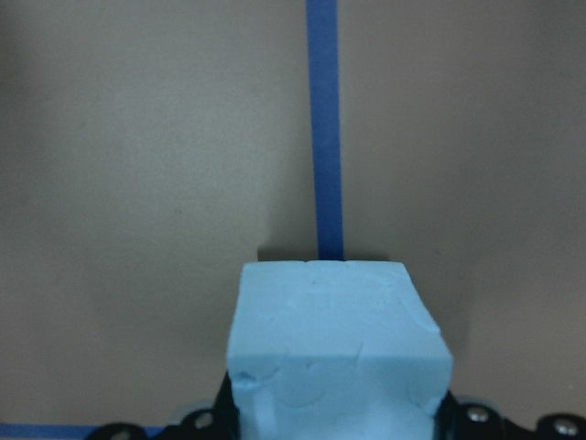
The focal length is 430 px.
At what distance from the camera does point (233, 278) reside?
0.586 ft

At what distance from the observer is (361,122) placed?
15.0 cm

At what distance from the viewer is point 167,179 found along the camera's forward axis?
0.540 feet

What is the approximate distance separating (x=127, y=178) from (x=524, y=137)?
14.6cm

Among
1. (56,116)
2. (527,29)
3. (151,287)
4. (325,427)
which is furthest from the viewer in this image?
(151,287)

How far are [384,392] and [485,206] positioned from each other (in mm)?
82

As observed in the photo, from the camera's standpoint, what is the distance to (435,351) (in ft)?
0.386

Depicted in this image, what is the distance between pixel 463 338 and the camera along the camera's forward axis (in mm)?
180

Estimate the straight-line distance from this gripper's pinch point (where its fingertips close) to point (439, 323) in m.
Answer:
0.054

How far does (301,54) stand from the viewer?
0.472 ft

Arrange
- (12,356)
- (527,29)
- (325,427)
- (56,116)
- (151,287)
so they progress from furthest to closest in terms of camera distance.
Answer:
(12,356) → (151,287) → (56,116) → (527,29) → (325,427)

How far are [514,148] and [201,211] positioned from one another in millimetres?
117

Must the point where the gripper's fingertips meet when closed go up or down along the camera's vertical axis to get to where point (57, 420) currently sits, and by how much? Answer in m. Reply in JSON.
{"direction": "down", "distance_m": 0.046}

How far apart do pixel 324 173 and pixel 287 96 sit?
3.1cm

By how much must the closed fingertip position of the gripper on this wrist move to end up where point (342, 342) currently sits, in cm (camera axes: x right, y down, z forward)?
(0.2, -2.3, -3.8)

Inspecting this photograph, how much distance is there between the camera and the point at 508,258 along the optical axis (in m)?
0.165

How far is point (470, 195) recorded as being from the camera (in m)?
0.157

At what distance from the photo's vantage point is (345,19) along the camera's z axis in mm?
139

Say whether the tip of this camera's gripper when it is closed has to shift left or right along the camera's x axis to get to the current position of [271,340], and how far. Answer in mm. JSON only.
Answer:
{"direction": "left", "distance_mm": 19}

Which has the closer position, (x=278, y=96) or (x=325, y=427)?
(x=325, y=427)

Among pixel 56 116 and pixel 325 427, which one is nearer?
pixel 325 427

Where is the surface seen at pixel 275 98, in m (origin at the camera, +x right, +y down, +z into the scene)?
(-0.007, -0.043, 0.150)

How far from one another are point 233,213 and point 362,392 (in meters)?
0.083

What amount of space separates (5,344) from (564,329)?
0.828 ft

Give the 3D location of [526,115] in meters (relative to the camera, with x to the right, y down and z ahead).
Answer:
(0.079, -0.036, 0.145)

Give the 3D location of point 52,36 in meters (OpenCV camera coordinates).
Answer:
(-0.085, -0.064, 0.149)
